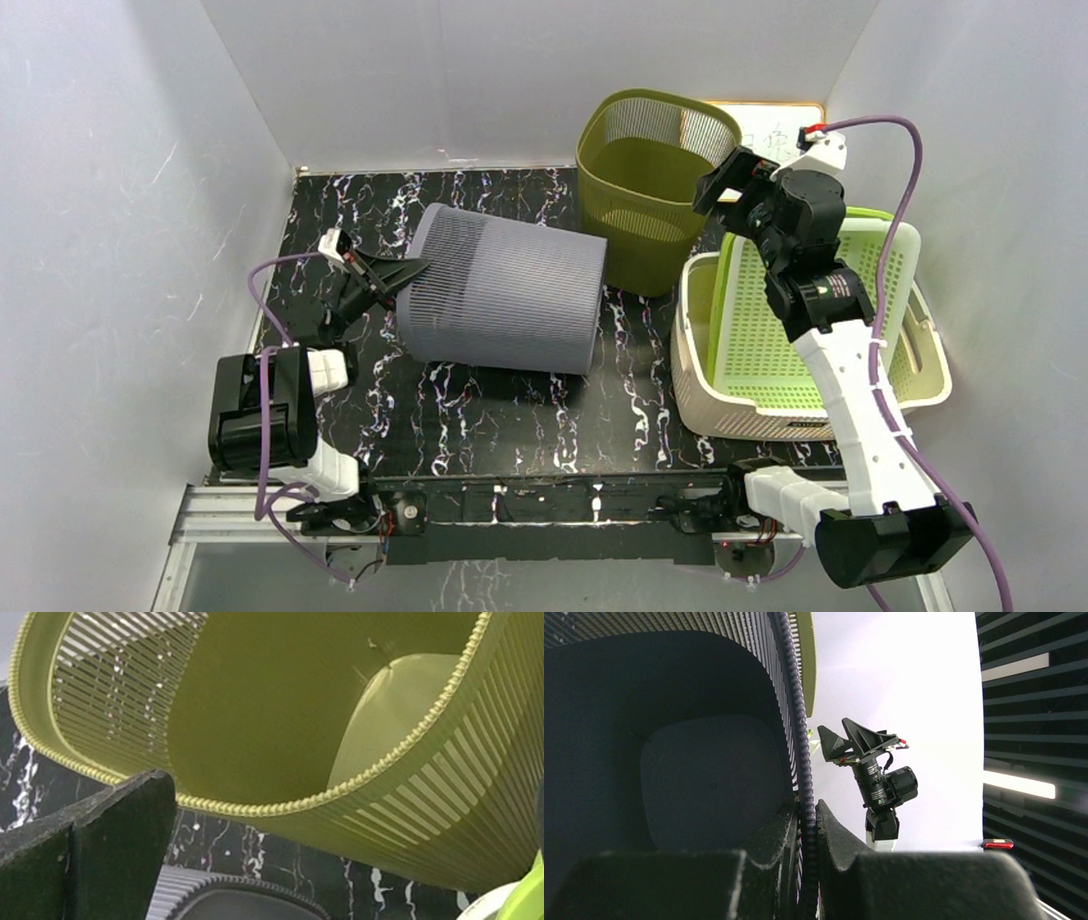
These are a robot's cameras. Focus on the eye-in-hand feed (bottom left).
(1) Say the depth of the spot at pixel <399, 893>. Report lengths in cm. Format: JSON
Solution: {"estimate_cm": 49.4}
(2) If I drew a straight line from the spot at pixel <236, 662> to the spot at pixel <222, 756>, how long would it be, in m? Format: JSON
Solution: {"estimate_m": 0.068}
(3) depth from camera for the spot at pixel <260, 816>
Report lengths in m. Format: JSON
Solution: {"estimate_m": 0.221}
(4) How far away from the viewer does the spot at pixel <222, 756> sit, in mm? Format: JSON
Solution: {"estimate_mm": 443}
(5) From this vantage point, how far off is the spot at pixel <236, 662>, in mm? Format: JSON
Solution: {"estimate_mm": 451}
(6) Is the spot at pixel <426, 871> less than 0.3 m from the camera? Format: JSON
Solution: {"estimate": false}
